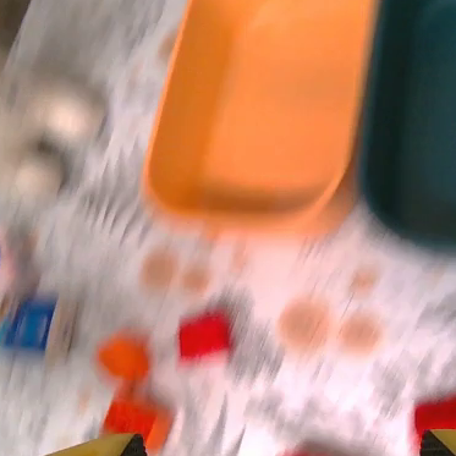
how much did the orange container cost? i can't tell what it cost from a photo.
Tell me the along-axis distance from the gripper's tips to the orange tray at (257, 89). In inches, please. 14.9
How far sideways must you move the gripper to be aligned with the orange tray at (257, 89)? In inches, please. left: 0.7
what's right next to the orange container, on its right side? a dark container
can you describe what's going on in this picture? it's a blurry view of a pale, mottled surface with an orange container and a dark one at the top. a few small red, orange and blue things are scattered around, and there are some shiny, silvery shapes on the left.
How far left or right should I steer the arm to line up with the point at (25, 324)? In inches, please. left: 9.0
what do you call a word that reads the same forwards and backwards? it's called a palindrome, like "level".
